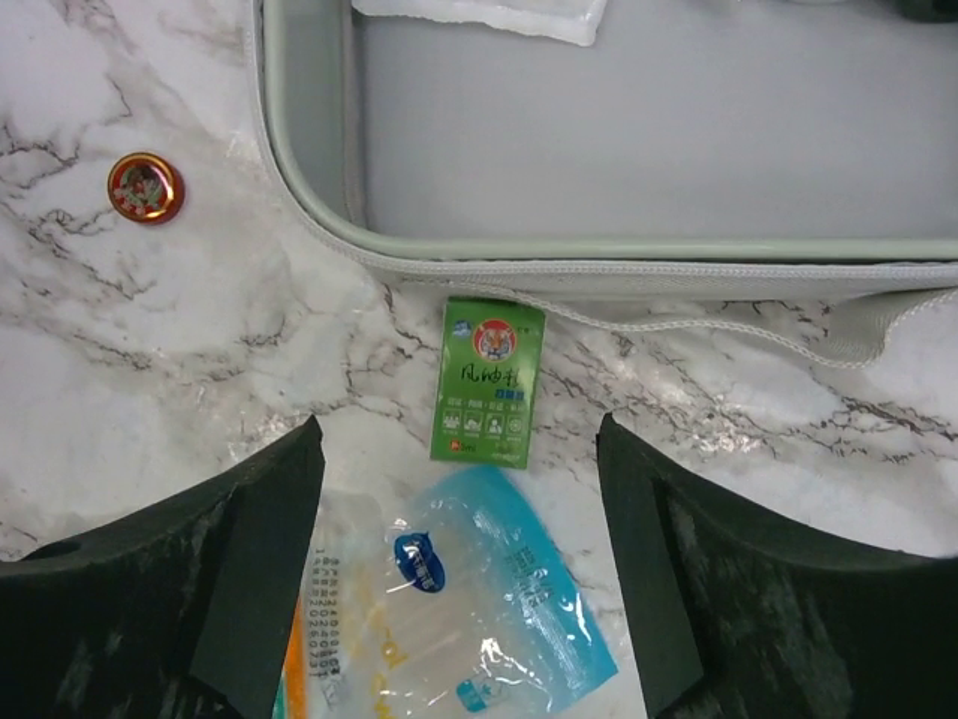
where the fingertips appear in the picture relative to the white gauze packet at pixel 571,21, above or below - below
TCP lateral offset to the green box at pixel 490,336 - right 1 cm
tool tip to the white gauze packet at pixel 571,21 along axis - 15 cm
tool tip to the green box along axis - 6 cm
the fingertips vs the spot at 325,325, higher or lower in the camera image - lower
